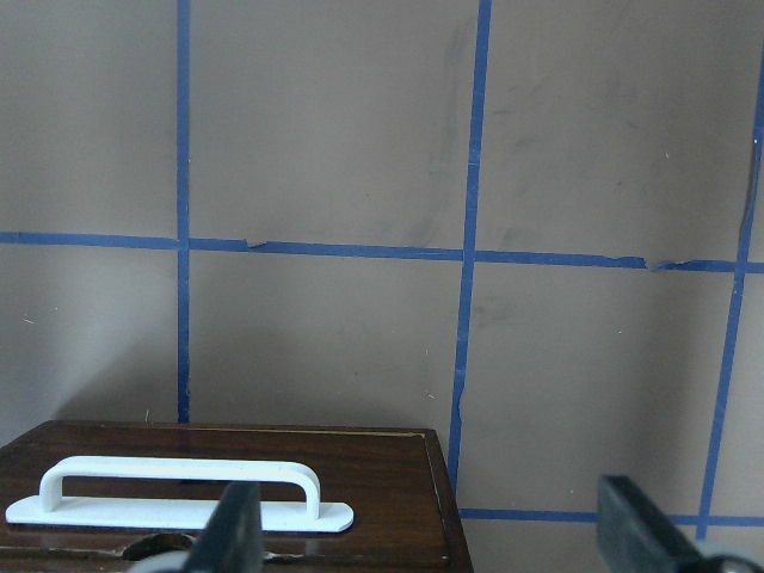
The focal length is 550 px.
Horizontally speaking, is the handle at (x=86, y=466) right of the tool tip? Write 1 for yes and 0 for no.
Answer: 0
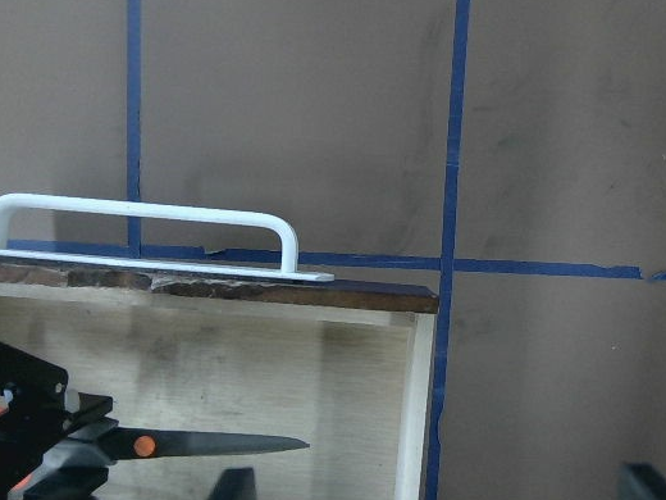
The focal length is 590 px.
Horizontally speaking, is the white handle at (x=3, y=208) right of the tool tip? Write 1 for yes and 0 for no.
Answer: 0
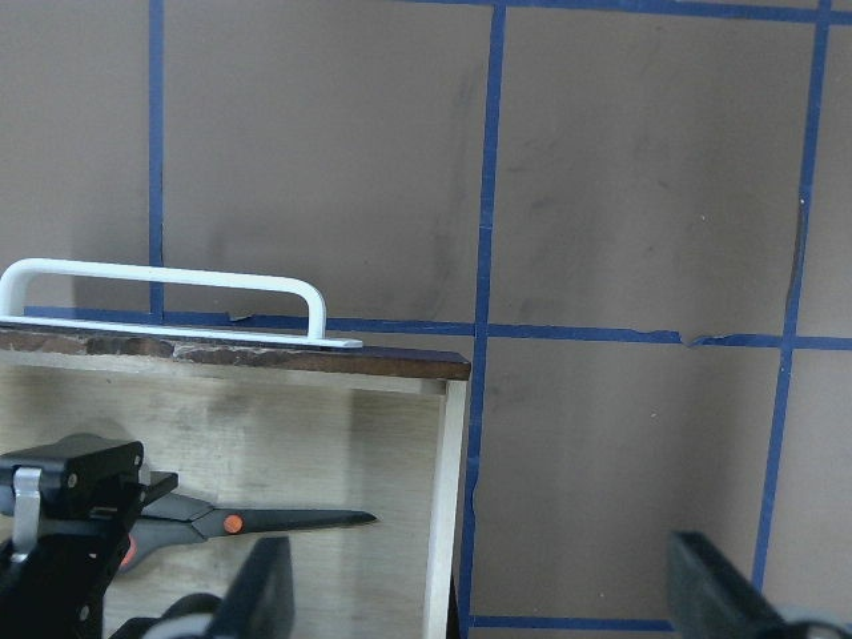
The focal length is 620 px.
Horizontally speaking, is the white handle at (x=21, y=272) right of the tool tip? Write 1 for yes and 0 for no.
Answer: 0
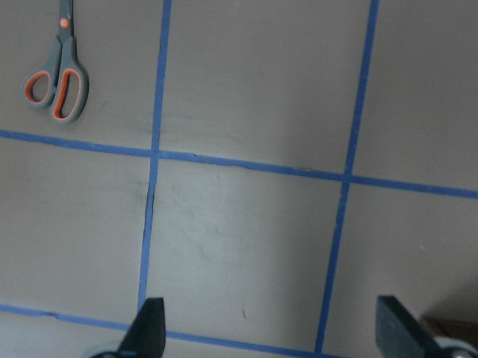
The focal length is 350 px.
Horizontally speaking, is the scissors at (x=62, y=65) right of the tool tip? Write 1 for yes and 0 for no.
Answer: 0
